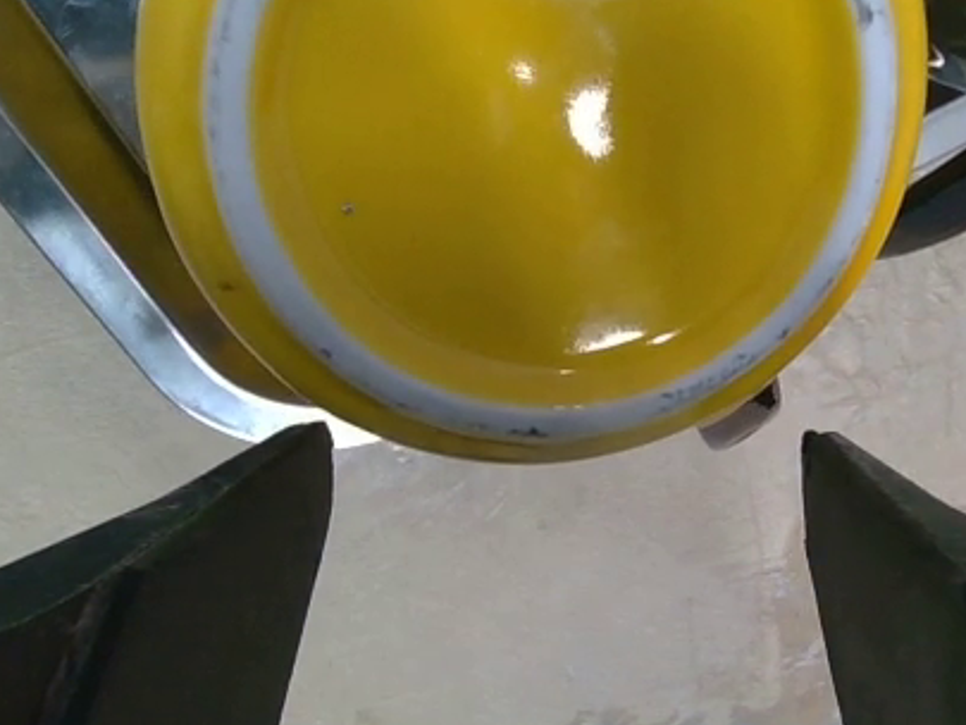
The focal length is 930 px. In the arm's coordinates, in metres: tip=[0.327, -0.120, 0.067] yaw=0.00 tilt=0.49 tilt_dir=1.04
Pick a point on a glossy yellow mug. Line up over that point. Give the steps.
Glossy yellow mug: at (533, 41)
Spot straight below the gripper: (501, 315)
Error right in the picture ≈ -0.009 m (measured in the arm's xy plane; from this camera angle, the point appears right of the landing spot)
Error up in the picture ≈ 0.070 m
Picture right, in the arm's axes = (cos(yaw), sin(yaw)) = (cos(0.00), sin(0.00)) = (1.000, 0.000)
Picture up, in the arm's axes = (-sin(yaw), cos(yaw)) = (0.000, 1.000)
Move = error right × picture right + error up × picture up = -0.009 × (1.000, 0.000) + 0.070 × (0.000, 1.000) = (-0.009, 0.070) m
Target = tip + move = (0.327, -0.120) + (-0.009, 0.070) = (0.318, -0.050) m
Length of the move = √((-0.009)² + 0.070²) = 0.071 m
Lined up before the move (within 0.02 m)? 0.071 ≥ 0.02, so no
